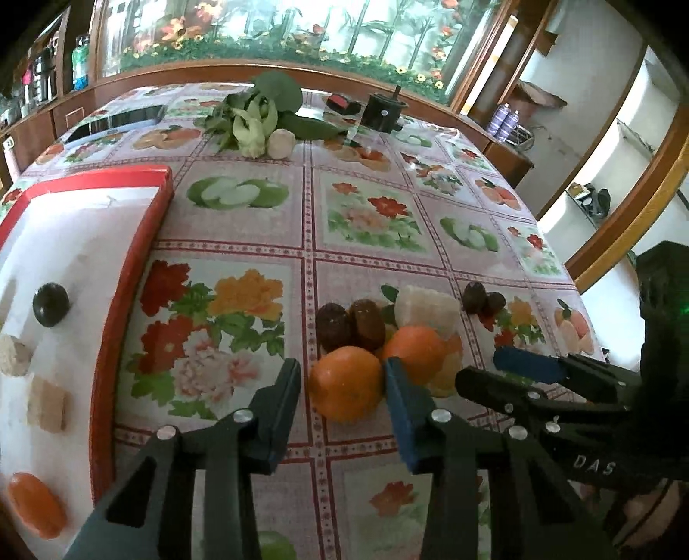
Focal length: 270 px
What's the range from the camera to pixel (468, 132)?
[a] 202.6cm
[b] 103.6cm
b
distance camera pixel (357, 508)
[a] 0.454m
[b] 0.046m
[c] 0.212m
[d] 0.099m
d
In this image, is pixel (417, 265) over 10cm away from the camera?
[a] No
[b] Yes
b
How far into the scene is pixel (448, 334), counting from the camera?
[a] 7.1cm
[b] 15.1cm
b
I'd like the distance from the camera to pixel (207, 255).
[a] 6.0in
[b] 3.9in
a
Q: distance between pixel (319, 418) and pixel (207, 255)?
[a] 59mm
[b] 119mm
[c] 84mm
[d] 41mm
b
